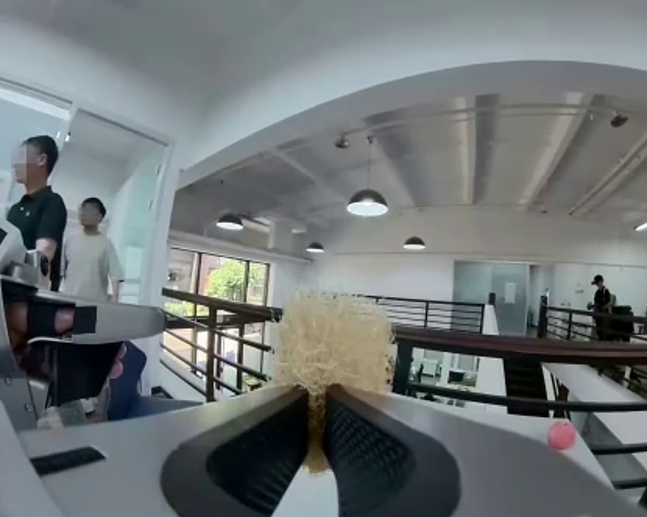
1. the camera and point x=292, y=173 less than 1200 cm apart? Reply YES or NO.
YES
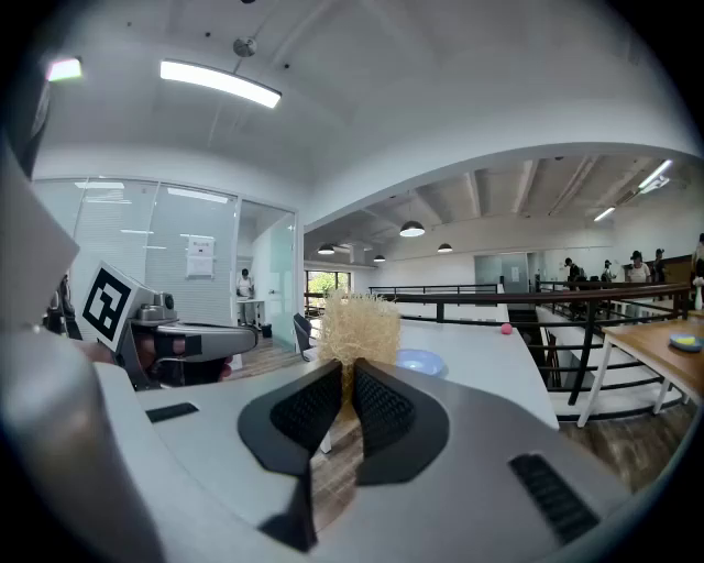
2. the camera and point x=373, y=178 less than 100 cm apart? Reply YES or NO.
NO
